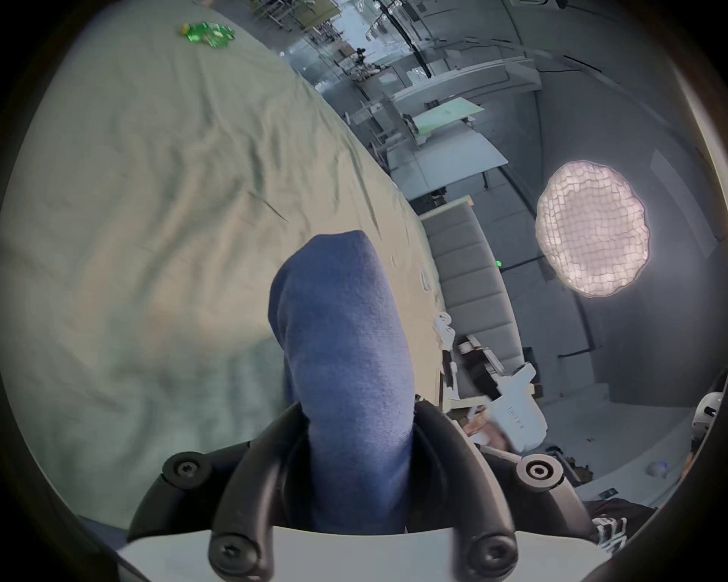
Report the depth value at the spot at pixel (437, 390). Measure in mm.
679mm
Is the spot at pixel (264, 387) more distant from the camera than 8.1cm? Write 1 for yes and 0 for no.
1
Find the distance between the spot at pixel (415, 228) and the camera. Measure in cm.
113.5cm
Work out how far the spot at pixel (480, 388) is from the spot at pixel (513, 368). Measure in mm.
768mm
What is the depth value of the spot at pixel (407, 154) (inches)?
133.3in
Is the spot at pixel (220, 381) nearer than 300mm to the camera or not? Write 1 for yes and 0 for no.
1
